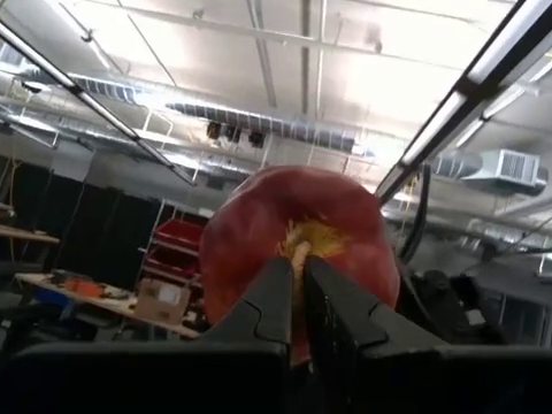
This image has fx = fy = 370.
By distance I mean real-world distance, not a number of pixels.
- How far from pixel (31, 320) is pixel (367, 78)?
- The distance is about 11.0 feet.
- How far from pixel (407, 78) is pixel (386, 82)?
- The distance is about 0.6 feet.
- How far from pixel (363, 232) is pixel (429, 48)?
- The distance is about 10.3 feet.
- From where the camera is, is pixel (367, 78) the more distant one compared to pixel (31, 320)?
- yes
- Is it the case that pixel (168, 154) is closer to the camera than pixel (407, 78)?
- no
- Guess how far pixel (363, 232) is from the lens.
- 0.4 feet from the camera.
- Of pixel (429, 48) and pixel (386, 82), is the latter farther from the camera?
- yes
